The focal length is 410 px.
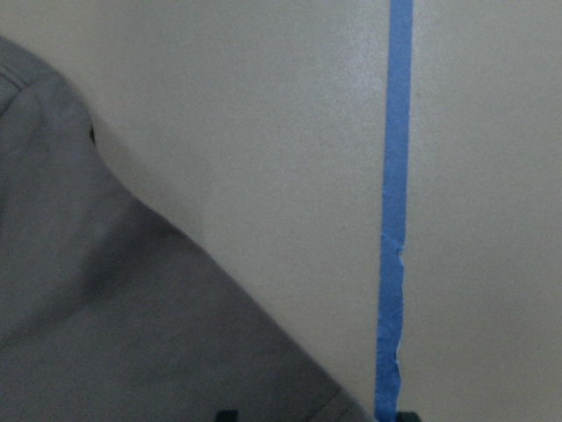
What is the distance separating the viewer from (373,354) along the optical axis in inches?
6.40

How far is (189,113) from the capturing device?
0.181 meters

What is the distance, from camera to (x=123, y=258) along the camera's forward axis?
0.559 ft

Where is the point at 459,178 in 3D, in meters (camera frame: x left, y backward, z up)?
(-0.075, -0.171, 0.013)

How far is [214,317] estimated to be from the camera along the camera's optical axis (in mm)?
168

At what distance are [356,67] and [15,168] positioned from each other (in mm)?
159

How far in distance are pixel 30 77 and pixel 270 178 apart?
0.121 meters

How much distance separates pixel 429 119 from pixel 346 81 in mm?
40

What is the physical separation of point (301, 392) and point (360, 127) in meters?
0.112

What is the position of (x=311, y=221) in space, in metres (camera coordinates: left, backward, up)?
(-0.012, -0.172, -0.005)

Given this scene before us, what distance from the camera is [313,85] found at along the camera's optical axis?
0.592ft

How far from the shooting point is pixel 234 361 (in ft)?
0.540

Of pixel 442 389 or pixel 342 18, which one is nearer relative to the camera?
pixel 442 389

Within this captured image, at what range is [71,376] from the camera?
0.547 ft

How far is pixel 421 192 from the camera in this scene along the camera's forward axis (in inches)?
6.74

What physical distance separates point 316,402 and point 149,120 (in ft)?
0.452

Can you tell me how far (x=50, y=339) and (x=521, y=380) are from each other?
0.191 metres

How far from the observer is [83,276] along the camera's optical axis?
172mm

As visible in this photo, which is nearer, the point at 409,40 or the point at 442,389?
the point at 442,389

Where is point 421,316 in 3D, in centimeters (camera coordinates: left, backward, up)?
(-5.6, -16.4, -4.3)
